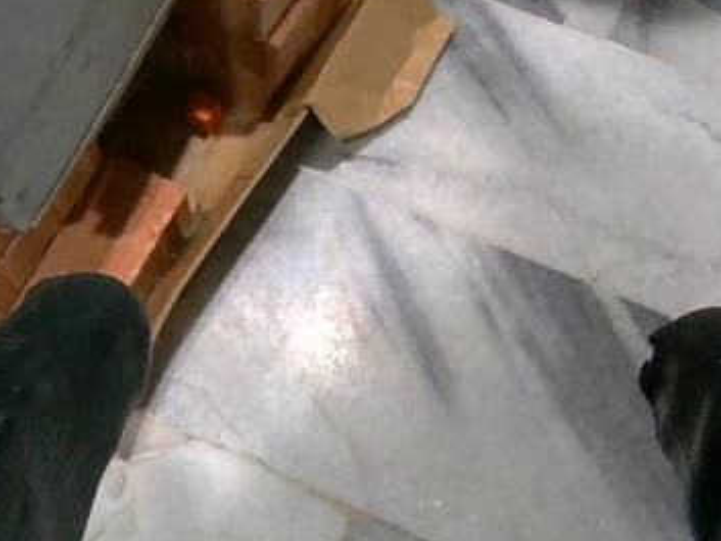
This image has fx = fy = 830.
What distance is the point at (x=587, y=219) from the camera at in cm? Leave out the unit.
89.4
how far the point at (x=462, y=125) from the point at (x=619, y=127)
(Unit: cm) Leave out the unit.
17.9
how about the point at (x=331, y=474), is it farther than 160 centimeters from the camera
no
